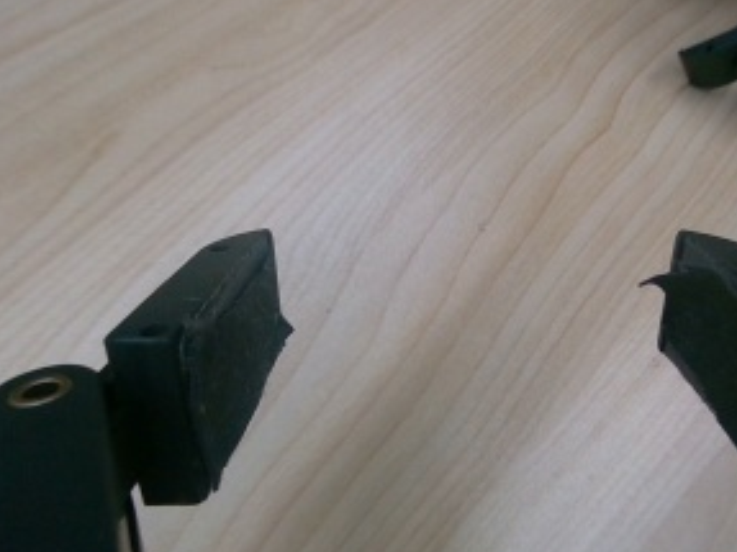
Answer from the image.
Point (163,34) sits 9.3 inches from the camera.
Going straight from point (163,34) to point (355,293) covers 5.5 inches.
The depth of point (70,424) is 2.7 inches.
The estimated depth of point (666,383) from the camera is 6.9 inches.
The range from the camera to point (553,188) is 8.1 inches.
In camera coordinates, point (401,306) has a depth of 7.3 inches.
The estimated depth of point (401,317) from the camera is 7.3 inches.
